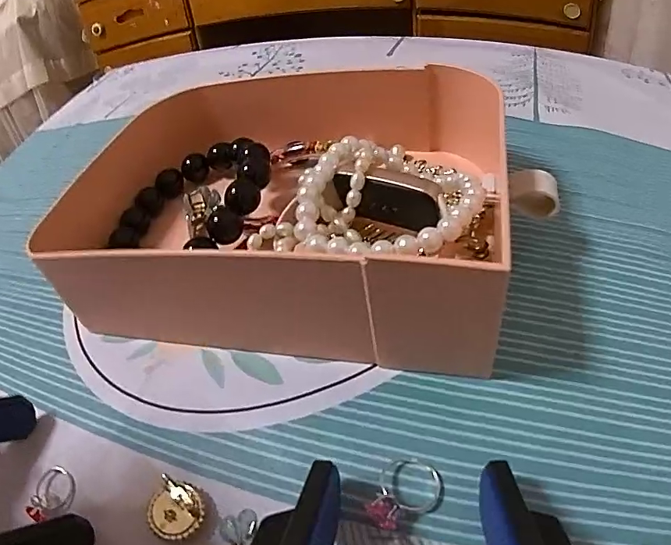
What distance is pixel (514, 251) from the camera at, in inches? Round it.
Roughly 7 in from the viewpoint.

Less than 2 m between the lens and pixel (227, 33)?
Yep

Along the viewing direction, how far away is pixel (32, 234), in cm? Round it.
Depth: 16 cm.

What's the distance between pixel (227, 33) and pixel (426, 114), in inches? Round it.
The distance is about 37 in.

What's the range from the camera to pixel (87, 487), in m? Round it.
Around 0.13 m.

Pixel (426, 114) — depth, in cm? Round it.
Its depth is about 22 cm.

